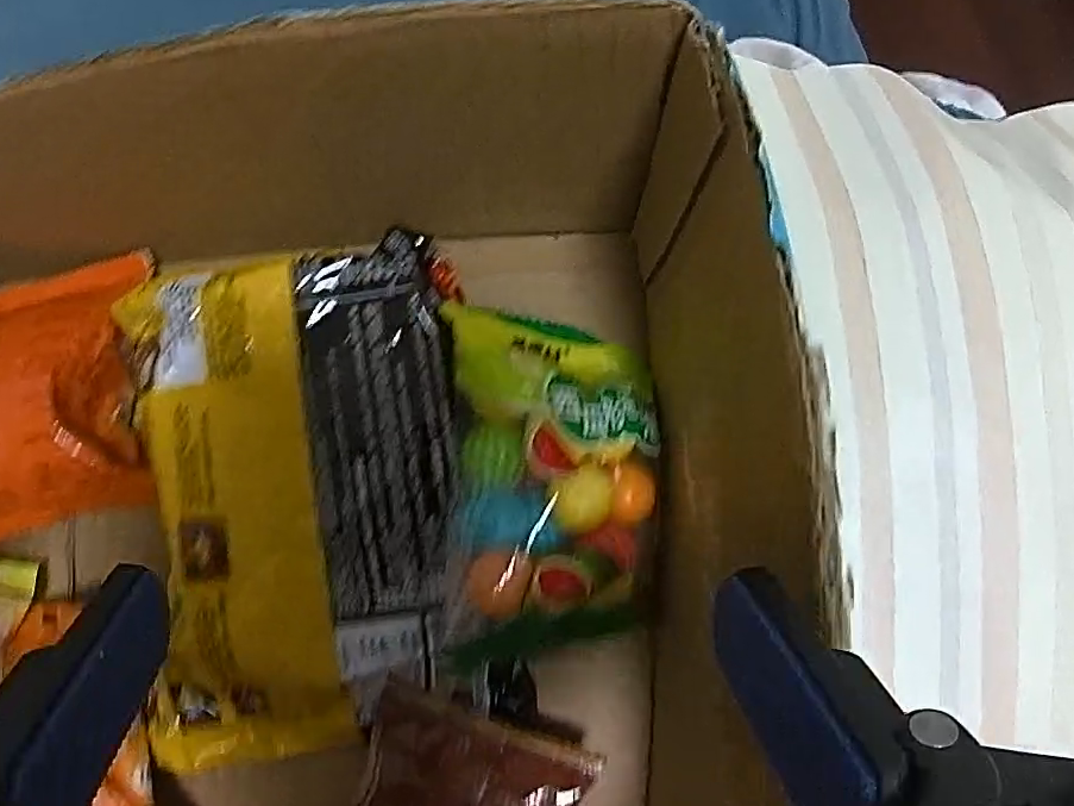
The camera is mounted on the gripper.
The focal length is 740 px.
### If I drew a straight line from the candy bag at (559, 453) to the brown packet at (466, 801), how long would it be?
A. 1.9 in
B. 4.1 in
B

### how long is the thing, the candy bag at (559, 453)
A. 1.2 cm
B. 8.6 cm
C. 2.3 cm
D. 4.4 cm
B

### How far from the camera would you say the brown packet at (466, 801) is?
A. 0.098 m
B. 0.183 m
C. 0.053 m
B

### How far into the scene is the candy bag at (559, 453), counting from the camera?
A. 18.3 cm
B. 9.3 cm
A

